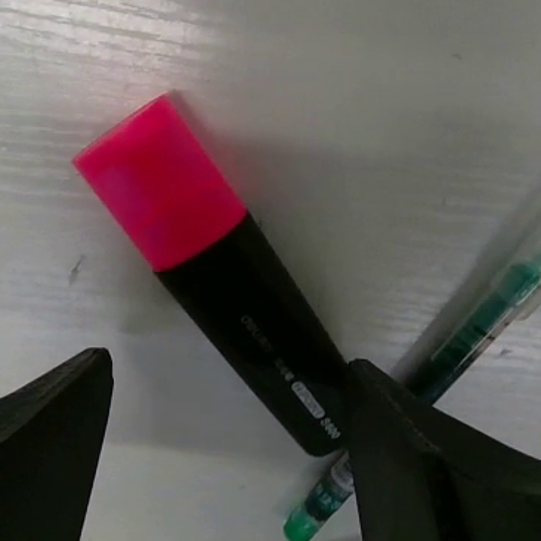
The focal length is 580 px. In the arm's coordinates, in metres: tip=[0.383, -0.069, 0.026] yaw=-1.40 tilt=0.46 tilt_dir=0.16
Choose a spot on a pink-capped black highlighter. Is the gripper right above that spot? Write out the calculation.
Pink-capped black highlighter: at (150, 170)
Spot straight below the gripper: (223, 363)
Offset right in the picture ≈ -0.016 m
Offset up in the picture ≈ 0.050 m
Picture right, in the arm's axes = (cos(yaw), sin(yaw)) = (cos(-1.40), sin(-1.40)) = (0.170, -0.985)
Picture up, in the arm's axes = (-sin(yaw), cos(yaw)) = (0.985, 0.170)
Move = offset right * picture right + offset up * picture up = -0.016 * (0.170, -0.985) + 0.050 * (0.985, 0.170) = (0.047, 0.024) m
Target = tip + move = (0.383, -0.069) + (0.047, 0.024) = (0.430, -0.045) m
Length of the move = sqrt(0.047^2 + 0.024^2) = 0.053 m
Lined up (within 0.02 m)? 0.053 >= 0.02, so no
